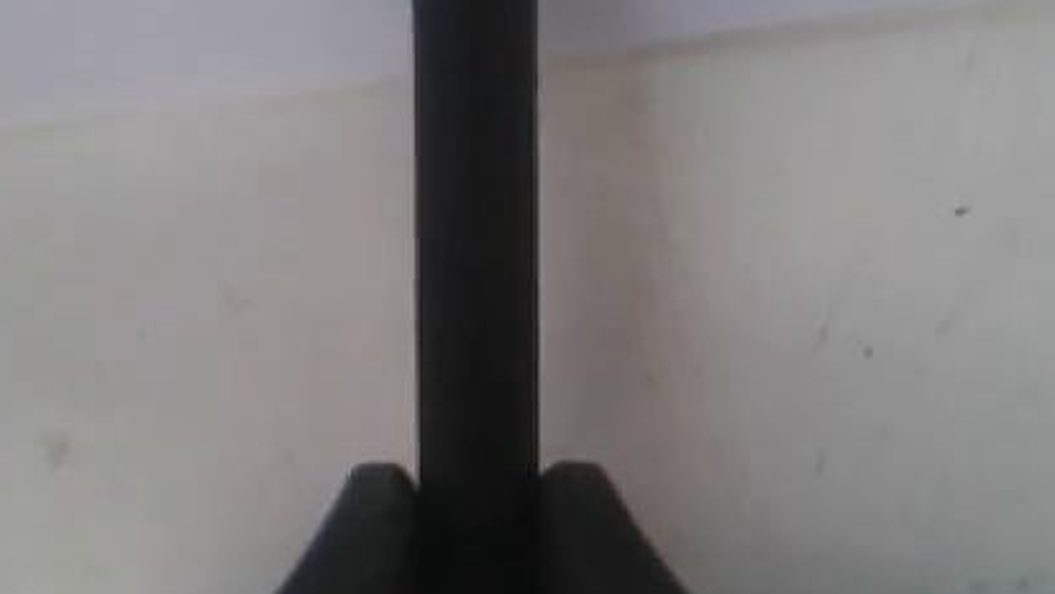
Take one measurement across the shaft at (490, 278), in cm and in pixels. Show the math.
Actual size ~ 1.0 cm
Edge pixels: (417, 279), (537, 278)
Apparent size = sqrt((537 - 417)**2 + (279 - 278)**2) = 120 px
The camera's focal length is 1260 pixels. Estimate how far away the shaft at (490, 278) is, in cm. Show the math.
Depth = focal length * actual size / apparent size = 1260 * 1.0 / 120 = 10.5 cm
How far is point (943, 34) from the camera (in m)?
0.135
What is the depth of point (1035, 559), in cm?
12.7
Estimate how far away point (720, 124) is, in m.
0.140
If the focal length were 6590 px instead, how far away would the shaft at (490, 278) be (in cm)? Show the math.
Depth = focal length * actual size / apparent size = 6590 * 1.0 / 120 = 54.9 cm
